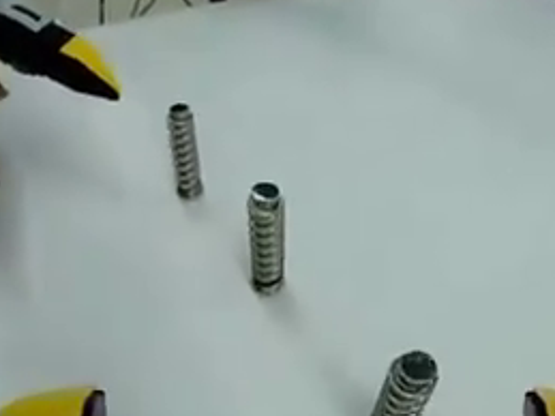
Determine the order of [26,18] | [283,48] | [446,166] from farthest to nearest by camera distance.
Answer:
1. [283,48]
2. [446,166]
3. [26,18]

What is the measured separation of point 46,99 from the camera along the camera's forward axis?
1.290 feet

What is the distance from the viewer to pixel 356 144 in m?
0.32

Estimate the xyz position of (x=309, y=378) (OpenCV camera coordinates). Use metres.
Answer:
(0.013, 0.072, 0.182)

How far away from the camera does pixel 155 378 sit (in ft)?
0.59

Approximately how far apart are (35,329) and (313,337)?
13.6cm

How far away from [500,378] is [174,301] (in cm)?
15.7

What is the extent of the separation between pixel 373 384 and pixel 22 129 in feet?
1.13

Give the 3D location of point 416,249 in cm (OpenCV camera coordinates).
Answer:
(7.6, 2.3, 24.1)

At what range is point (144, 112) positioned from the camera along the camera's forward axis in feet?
1.19

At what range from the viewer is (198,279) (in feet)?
0.74

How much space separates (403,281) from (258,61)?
1.001 ft

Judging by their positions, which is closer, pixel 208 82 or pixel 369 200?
pixel 369 200

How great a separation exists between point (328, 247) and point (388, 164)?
0.09m

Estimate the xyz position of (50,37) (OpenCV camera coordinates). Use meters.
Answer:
(-0.139, -0.103, 0.238)

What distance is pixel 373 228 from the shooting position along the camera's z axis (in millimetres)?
255

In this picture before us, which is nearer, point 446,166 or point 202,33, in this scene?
point 446,166

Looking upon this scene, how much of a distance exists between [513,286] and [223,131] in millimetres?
228

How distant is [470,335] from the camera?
0.20m

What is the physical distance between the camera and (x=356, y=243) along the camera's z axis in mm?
246

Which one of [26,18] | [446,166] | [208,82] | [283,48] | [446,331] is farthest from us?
[283,48]

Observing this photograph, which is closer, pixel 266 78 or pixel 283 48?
pixel 266 78

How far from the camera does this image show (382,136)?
0.34 meters
